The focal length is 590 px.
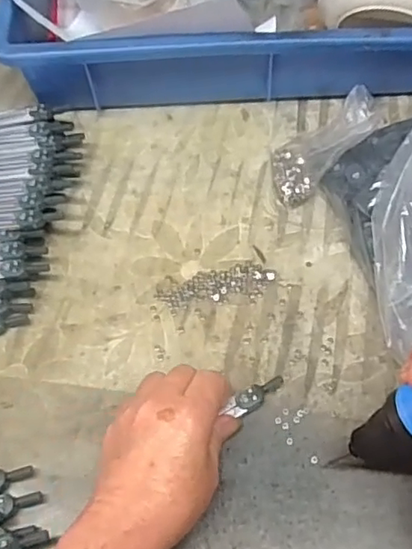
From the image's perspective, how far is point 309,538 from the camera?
351 millimetres

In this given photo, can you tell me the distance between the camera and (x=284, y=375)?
405mm

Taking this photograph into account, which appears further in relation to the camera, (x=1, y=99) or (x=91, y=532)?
(x=1, y=99)

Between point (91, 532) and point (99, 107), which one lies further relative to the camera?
point (99, 107)

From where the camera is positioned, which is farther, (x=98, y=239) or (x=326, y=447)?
(x=98, y=239)

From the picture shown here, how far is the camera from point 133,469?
0.318 m

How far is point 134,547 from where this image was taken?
297 mm

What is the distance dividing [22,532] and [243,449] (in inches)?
5.46

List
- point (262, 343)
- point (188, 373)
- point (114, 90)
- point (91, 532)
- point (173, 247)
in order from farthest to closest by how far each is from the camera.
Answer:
1. point (114, 90)
2. point (173, 247)
3. point (262, 343)
4. point (188, 373)
5. point (91, 532)

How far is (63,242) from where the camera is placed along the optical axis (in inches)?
18.30

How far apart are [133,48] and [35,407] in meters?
0.277

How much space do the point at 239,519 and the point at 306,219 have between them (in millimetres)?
228

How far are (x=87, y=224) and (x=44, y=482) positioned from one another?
196mm

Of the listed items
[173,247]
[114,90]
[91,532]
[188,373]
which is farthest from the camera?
[114,90]

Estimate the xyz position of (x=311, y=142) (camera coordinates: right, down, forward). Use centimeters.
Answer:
(8.8, -10.9, 48.6)

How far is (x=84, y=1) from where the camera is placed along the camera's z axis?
1.733 feet

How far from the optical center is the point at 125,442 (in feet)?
1.085

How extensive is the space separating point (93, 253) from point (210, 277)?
0.304 feet

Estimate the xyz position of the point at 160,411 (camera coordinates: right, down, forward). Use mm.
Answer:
(-25, 76, 328)

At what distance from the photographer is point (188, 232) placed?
467 millimetres

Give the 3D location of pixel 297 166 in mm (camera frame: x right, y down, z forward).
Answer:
(76, -90, 487)

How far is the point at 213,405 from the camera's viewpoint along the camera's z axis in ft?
1.115

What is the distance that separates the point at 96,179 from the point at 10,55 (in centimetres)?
11.1
